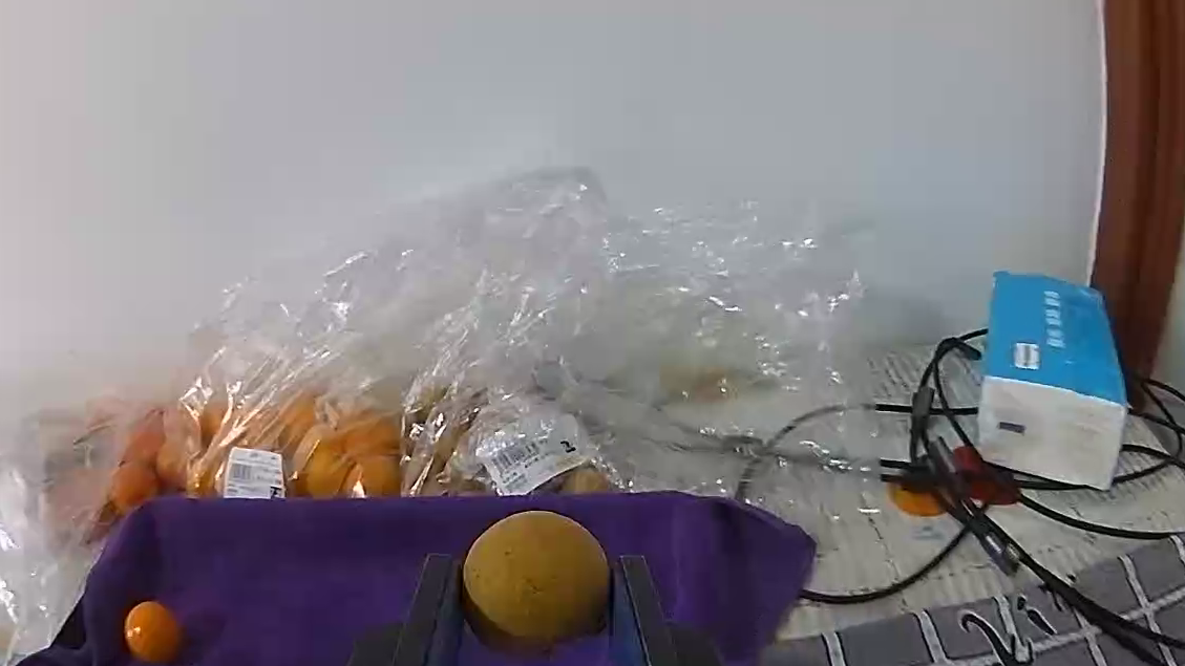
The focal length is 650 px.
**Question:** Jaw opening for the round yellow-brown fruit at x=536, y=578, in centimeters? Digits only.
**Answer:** 2.7

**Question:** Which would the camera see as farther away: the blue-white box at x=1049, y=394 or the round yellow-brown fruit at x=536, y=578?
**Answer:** blue-white box

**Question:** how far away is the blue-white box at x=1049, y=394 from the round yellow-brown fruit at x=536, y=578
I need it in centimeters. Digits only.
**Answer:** 29.5

